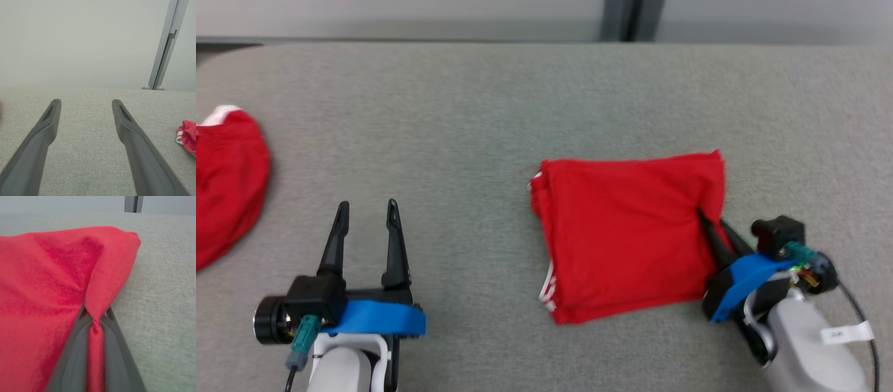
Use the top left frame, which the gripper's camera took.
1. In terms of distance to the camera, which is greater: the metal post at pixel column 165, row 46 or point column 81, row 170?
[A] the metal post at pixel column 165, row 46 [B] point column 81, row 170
A
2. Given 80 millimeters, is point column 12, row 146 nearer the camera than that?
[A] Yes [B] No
B
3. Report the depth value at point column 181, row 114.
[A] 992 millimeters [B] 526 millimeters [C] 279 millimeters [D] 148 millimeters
C
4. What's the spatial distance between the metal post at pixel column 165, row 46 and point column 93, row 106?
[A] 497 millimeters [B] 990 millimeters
A
